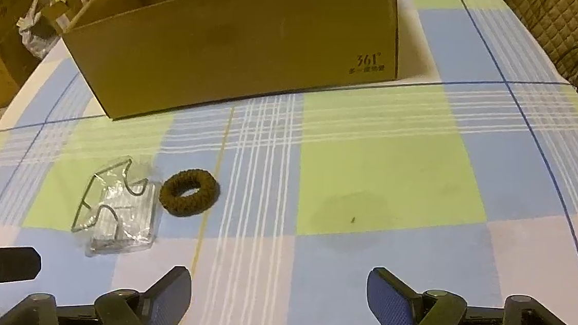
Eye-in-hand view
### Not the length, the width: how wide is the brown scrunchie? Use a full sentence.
A gripper closing on the brown scrunchie needs an opening of about 4.9 centimeters.

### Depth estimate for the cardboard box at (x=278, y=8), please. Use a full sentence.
The range from the camera to the cardboard box at (x=278, y=8) is 31.6 centimeters.

